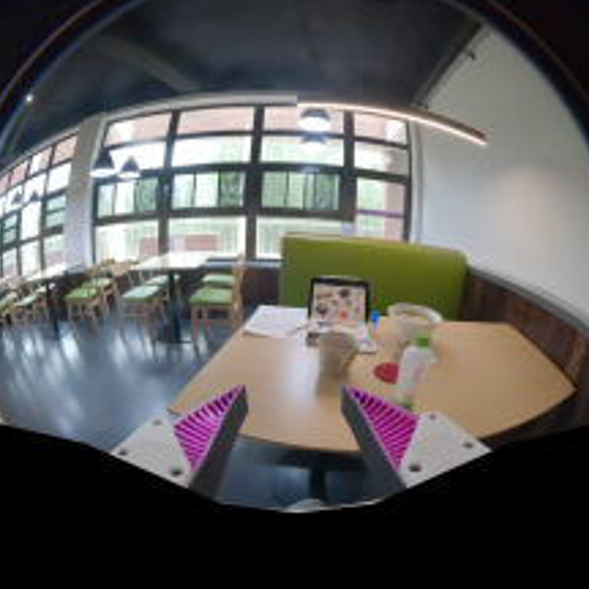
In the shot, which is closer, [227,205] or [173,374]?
[173,374]

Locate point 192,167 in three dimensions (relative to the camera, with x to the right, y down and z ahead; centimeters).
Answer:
(-152.4, -188.5, 294.7)

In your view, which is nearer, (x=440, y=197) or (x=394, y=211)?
(x=440, y=197)

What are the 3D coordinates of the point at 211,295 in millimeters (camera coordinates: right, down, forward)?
(-799, 12, 2203)

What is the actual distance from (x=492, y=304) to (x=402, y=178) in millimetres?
2682

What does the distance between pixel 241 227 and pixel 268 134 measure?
146.4 cm

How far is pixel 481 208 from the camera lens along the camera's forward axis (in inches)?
55.14

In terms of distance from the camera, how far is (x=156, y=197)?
116.40 inches

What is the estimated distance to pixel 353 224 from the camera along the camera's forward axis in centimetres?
323.6

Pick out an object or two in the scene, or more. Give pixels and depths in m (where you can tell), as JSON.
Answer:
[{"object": "round wooden tabletop", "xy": [478, 383], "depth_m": 0.479}, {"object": "propped picture card", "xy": [339, 304], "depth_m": 0.958}, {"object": "green booth backrest", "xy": [374, 271], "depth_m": 1.471}, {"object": "cup-like vessel", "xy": [336, 347]}]

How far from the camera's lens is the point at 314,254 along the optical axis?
149.8cm

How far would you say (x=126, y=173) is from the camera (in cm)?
201.5

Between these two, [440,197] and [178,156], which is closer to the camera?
[440,197]

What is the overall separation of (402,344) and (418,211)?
2.85m

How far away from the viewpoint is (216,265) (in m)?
3.17

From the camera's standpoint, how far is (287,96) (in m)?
2.54

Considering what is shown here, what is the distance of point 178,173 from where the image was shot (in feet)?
9.65

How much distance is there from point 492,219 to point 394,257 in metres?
0.95
